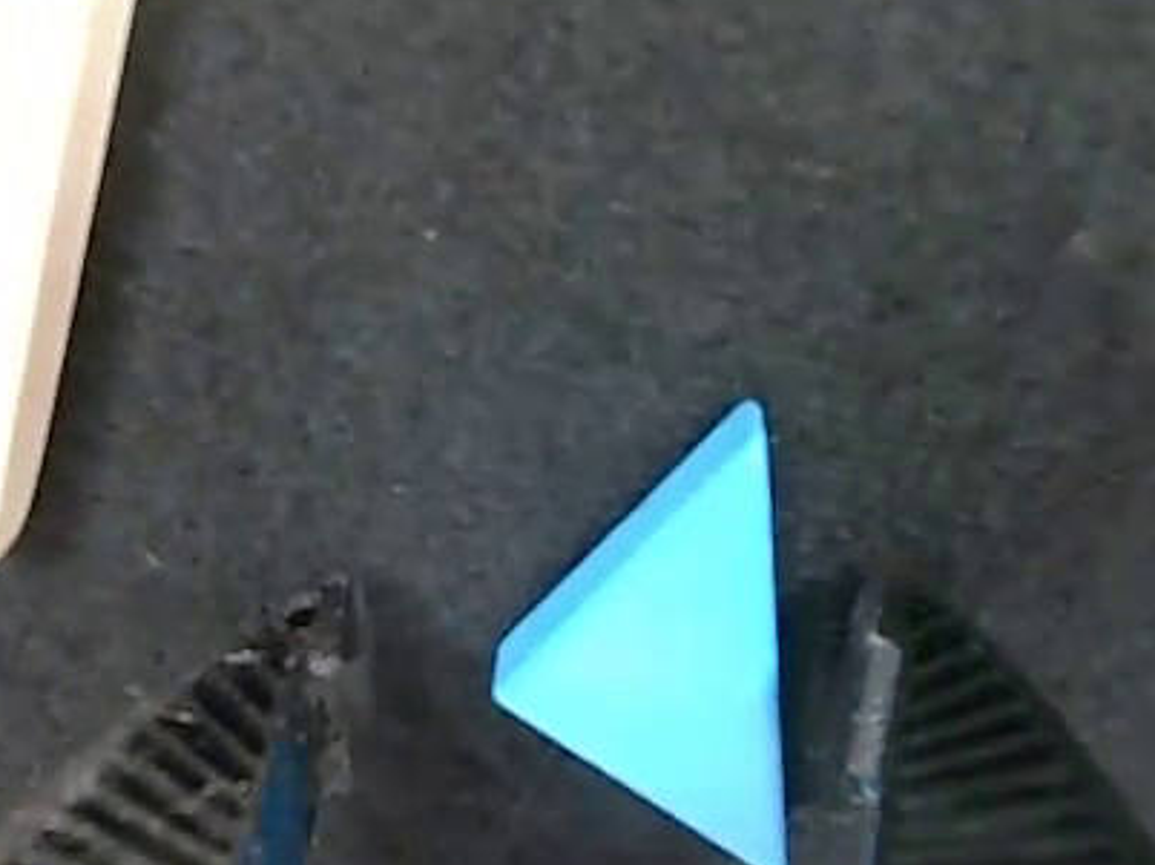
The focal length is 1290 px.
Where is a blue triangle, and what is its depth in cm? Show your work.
Location: (645, 668)
Endpoints: (502, 651), (775, 640)
Size in pixels = √((775 − 502)² + (651 − 640)²) = 273 px
Physical size ≈ 2.4 cm
Depth = focal length × physical size ÷ size in pixels = 1290 × 2.4 ÷ 273 = 11.3 cm
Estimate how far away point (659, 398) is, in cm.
10.2
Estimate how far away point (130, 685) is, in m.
0.126
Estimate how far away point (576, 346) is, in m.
0.101
